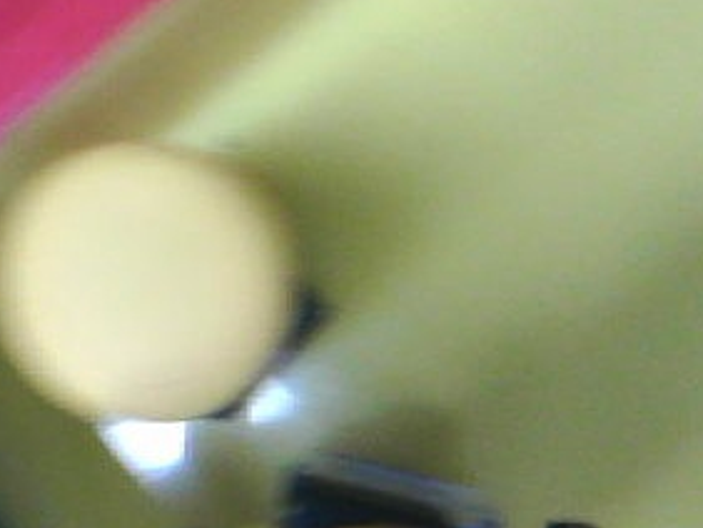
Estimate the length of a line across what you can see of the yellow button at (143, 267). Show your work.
Real size ≈ 3.7 cm
Edges: (143, 143), (143, 417)
Apparent size = 417 - 143 = 274 px
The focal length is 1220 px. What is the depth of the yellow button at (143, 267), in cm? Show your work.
Distance = focal length · real size / apparent size = 1220 · 3.7 / 274 = 16.5 cm
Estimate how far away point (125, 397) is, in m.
0.164
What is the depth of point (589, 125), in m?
0.230
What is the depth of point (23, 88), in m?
0.213
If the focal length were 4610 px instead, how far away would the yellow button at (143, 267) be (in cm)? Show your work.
Distance = focal length · real size / apparent size = 4610 · 3.7 / 274 = 62.3 cm
